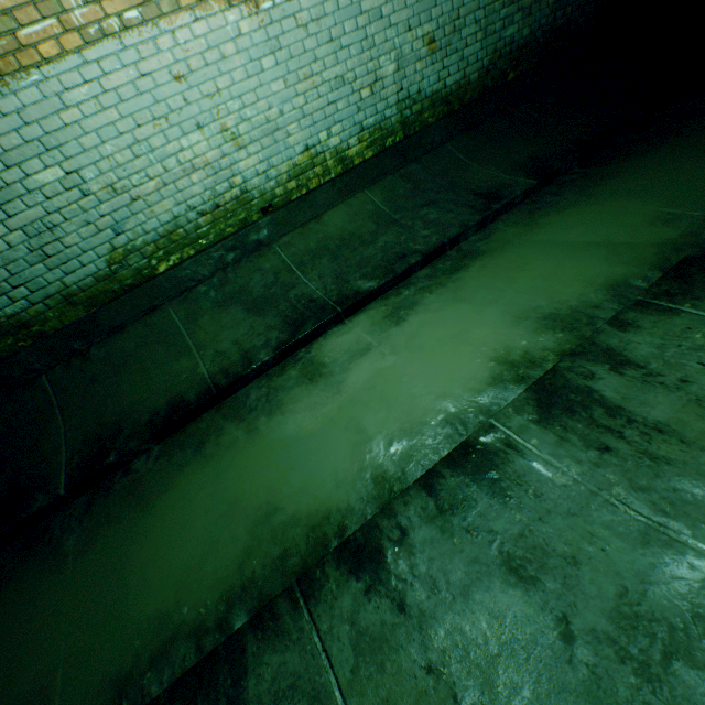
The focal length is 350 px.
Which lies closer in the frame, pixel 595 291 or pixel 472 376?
pixel 472 376

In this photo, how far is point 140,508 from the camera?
239 cm

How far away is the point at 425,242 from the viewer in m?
3.47

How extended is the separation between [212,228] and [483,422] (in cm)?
321

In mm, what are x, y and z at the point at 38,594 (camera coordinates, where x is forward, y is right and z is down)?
(2164, -1931, 1484)

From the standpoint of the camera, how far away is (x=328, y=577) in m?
1.58

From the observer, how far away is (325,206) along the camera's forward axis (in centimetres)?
405

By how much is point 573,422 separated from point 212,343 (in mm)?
2900

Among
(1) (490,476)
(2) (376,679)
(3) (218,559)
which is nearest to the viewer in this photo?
(2) (376,679)

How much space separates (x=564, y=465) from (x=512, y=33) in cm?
539

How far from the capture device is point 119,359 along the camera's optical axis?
3332 millimetres

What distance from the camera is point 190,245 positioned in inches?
142

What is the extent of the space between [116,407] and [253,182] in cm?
253

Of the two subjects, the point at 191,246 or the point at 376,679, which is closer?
the point at 376,679

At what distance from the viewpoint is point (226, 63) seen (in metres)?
3.10

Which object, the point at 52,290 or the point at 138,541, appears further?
the point at 52,290

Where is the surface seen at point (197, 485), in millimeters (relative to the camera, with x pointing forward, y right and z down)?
(2375, -1043, 894)

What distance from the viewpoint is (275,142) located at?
11.8 feet

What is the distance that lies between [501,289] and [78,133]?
11.8 ft

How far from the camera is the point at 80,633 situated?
1898mm

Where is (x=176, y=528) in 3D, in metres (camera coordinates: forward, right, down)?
(2.18, -1.09, 1.09)

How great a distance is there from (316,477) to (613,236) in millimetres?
2958

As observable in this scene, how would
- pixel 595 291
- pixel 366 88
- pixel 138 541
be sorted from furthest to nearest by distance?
pixel 366 88 > pixel 595 291 > pixel 138 541
